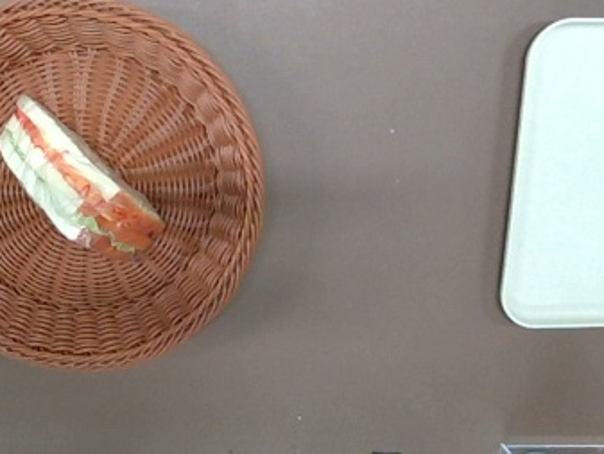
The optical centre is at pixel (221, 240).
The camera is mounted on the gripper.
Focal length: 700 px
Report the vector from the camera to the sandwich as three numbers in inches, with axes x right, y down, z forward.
[-3.9, -1.7, 18.9]
